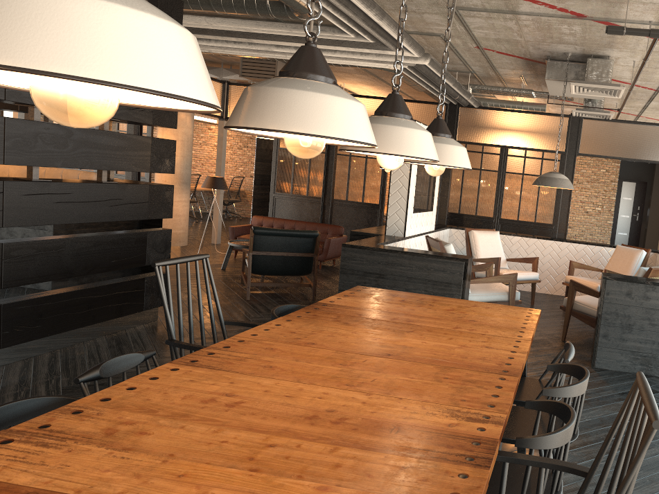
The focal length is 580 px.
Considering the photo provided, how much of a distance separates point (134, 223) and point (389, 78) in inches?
229

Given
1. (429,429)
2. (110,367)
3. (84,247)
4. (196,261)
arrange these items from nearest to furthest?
(429,429)
(110,367)
(196,261)
(84,247)

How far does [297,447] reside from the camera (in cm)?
154

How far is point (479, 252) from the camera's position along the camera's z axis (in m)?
7.34

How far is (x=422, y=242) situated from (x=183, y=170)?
464cm

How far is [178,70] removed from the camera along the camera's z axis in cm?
84

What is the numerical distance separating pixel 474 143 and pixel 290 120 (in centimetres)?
807

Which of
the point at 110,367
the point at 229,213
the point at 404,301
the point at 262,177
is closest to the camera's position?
the point at 110,367

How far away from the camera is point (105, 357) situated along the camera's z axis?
4.74 meters

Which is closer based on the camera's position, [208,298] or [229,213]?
[208,298]

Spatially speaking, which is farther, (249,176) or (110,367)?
(249,176)

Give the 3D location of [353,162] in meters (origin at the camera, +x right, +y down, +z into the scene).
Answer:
(0.45, -1.55, 10.98)

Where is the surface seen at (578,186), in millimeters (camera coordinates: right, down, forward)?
(5722, -1467, 12702)

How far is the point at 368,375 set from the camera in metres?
2.06

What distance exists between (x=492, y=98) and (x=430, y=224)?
4066 millimetres

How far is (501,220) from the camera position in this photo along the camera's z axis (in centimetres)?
992

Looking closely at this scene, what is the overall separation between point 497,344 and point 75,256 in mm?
3409

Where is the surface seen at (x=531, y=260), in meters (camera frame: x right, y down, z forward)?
(2.56, 0.18, 7.17)

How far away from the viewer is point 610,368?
15.0 ft

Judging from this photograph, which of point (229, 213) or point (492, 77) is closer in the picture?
point (492, 77)

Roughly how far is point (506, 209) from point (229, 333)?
19.9ft

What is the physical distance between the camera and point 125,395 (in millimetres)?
1884

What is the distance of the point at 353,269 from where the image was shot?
546 cm
